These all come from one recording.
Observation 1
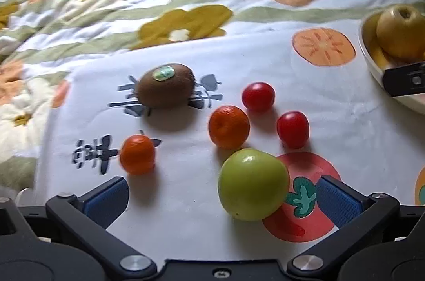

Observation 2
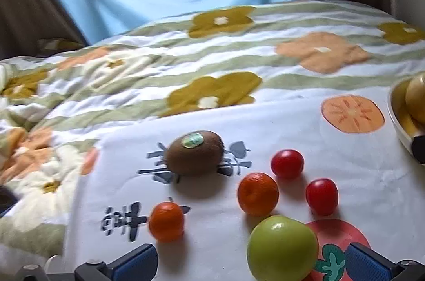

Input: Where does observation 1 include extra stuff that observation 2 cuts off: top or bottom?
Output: Bottom.
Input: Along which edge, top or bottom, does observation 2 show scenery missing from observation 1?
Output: Top.
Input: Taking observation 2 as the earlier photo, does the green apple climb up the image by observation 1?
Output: Yes.
